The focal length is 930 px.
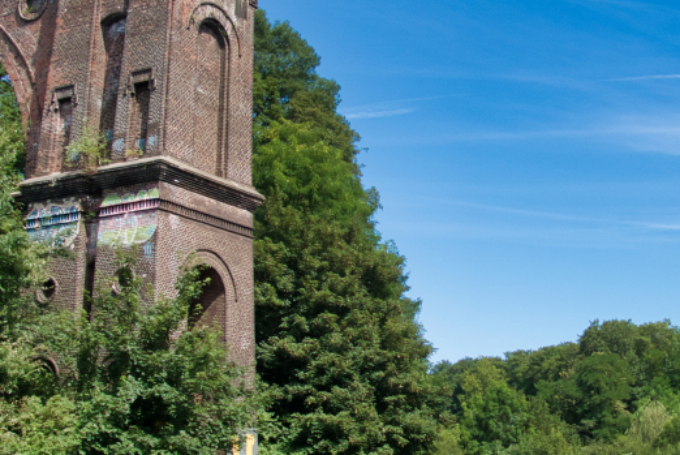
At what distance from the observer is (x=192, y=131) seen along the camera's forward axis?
2172cm

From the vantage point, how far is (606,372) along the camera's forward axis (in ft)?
215

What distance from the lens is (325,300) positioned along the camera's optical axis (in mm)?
27142

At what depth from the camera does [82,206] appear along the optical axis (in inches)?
842

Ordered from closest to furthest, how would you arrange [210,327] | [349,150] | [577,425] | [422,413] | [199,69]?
[210,327] → [199,69] → [422,413] → [349,150] → [577,425]

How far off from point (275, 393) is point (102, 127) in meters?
8.23

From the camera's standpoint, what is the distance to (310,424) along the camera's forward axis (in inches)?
993

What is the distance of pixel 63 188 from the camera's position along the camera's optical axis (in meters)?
21.8

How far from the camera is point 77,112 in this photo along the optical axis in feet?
73.0

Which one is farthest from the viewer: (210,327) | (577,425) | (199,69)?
(577,425)

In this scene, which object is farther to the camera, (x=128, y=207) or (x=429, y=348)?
(x=429, y=348)

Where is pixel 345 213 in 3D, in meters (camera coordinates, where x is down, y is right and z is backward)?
(-0.54, 0.27, -33.29)

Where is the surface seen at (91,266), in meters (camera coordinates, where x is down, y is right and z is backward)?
(0.78, -5.21, -21.05)

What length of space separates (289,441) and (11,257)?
35.2ft

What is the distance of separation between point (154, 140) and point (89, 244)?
2640mm

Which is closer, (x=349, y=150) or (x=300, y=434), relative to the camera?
(x=300, y=434)

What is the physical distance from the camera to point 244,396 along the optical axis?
1950 cm

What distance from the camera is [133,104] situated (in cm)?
2179

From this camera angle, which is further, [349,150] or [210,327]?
[349,150]

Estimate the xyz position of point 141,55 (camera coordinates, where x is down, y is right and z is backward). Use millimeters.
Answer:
(-3936, -4431, -21740)

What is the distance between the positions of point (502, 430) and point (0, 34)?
30883 millimetres

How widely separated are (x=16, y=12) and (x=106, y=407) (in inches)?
481

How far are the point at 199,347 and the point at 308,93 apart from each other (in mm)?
22820
